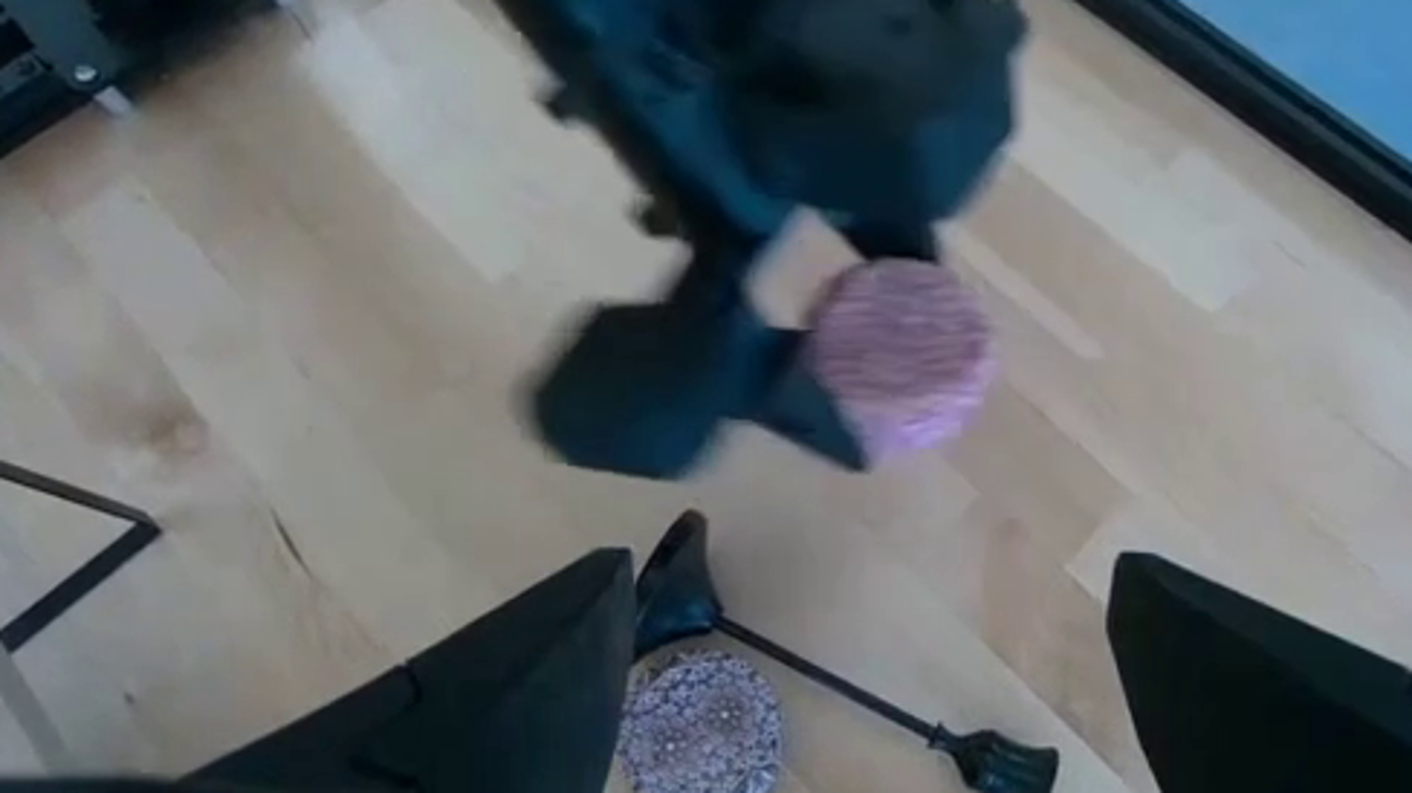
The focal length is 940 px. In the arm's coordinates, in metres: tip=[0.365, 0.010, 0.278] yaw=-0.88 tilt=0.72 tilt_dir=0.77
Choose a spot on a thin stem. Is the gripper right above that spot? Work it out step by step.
Thin stem: at (828, 678)
Going straight down, the gripper lands at: (869, 729)
Offset right in the picture: about -0.016 m
Offset up in the picture: about 0.020 m
Picture right, in the arm's axes = (cos(yaw), sin(yaw)) = (cos(-0.88), sin(-0.88)) = (0.637, -0.771)
Picture up, in the arm's axes = (-sin(yaw), cos(yaw)) = (0.771, 0.637)
Move = offset right * picture right + offset up * picture up = -0.016 * (0.637, -0.771) + 0.020 * (0.771, 0.637) = (0.005, 0.025) m
Target = tip + move = (0.365, 0.010) + (0.005, 0.025) = (0.370, 0.035) m
Length of the move = sqrt(0.005^2 + 0.025^2) = 0.025 m
Lined up (within 0.02 m)? 0.025 >= 0.02, so no
